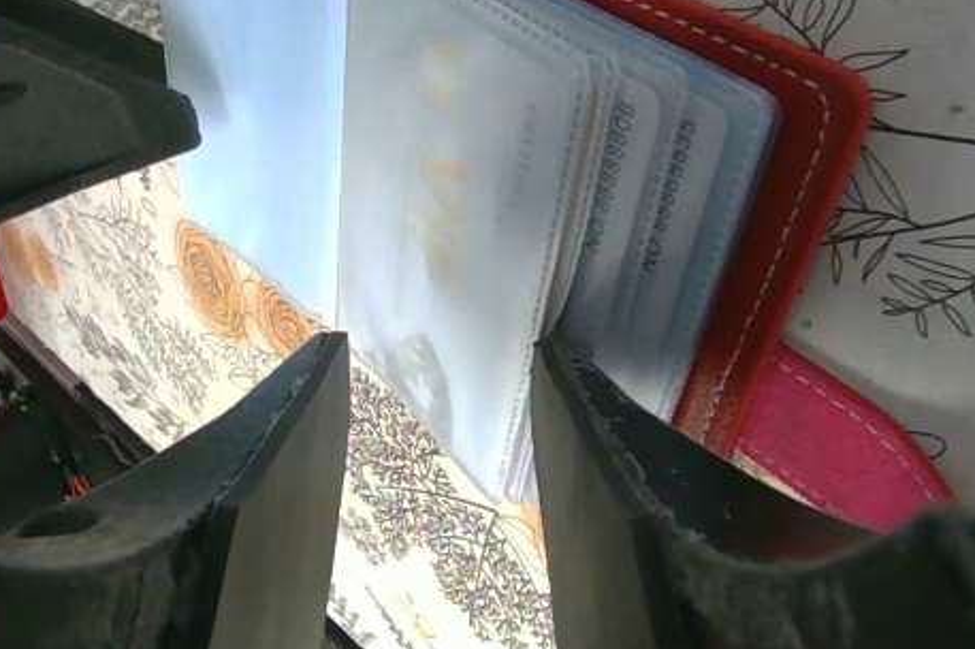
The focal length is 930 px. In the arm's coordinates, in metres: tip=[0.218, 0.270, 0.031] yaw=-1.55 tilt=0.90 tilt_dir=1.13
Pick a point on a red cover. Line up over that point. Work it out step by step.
Red cover: at (769, 410)
Going straight down, the gripper lands at: (490, 323)
Error right in the picture ≈ 0.044 m
Error up in the picture ≈ 0.001 m
Picture right, in the arm's axes = (cos(yaw), sin(yaw)) = (cos(-1.55), sin(-1.55)) = (0.021, -1.000)
Picture up, in the arm's axes = (-sin(yaw), cos(yaw)) = (1.000, 0.021)
Move = error right × picture right + error up × picture up = 0.044 × (0.021, -1.000) + 0.001 × (1.000, 0.021) = (0.002, -0.044) m
Target = tip + move = (0.218, 0.270) + (0.002, -0.044) = (0.220, 0.226) m
Length of the move = √(0.002² + (-0.044)²) = 0.044 m
Lined up before moving (within 0.02 m)? 0.044 ≥ 0.02, so no
